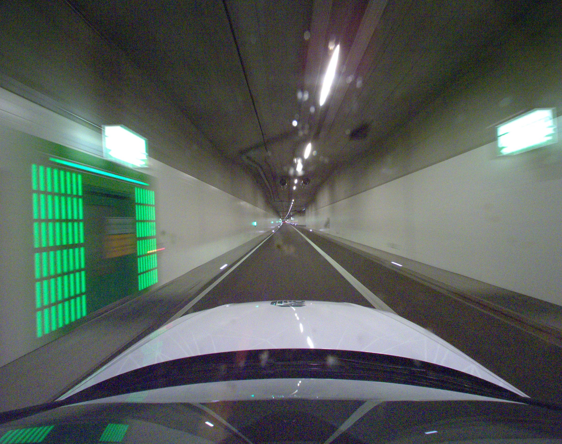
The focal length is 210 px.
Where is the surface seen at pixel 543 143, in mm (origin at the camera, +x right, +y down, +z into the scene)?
(4372, -1289, 3558)

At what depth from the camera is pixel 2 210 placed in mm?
2303

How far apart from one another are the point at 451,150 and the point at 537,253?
9.78ft

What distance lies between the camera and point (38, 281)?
2.59 metres

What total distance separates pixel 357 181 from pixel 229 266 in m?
9.29

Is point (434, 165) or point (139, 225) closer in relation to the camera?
point (139, 225)

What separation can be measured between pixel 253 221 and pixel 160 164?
13.9 meters

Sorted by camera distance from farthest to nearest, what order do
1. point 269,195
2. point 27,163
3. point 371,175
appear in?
1. point 269,195
2. point 371,175
3. point 27,163

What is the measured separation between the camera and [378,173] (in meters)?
9.95

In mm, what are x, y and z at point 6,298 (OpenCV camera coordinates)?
(-3032, 837, 2287)

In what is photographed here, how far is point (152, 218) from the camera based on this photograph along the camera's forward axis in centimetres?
483

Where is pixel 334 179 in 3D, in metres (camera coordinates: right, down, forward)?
(4.48, -3.72, 19.01)

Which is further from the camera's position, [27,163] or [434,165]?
[434,165]

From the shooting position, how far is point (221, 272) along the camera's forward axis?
20.8 ft

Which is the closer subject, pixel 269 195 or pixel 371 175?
pixel 371 175

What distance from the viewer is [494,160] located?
173 inches

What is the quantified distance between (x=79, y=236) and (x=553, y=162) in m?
7.54

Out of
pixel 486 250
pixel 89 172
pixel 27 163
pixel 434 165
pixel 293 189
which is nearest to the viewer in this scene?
pixel 27 163

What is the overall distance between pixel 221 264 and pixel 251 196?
11.9 metres

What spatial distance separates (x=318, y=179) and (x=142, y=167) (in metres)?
21.4

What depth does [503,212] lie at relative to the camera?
427 centimetres

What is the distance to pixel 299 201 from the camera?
40.1 meters

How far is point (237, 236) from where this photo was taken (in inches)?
505
